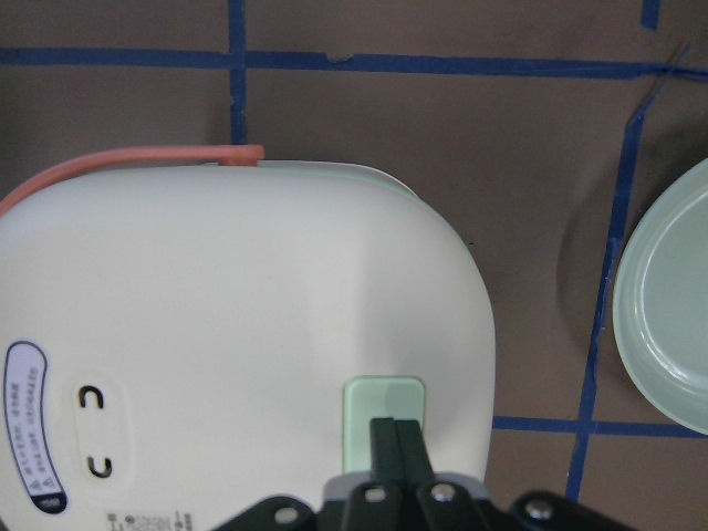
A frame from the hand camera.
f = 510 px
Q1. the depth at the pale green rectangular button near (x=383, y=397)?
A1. Maybe 0.159 meters.

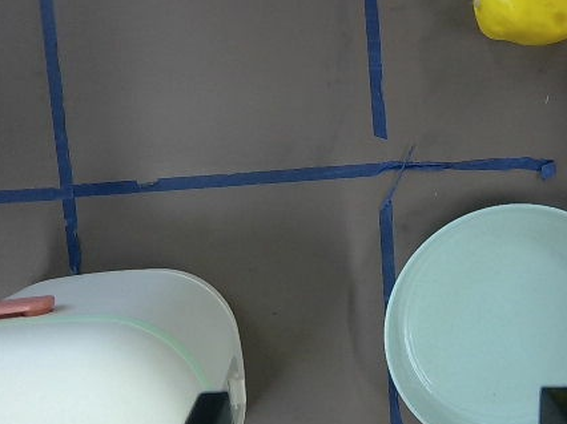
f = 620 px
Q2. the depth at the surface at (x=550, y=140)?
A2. Maybe 0.451 meters.

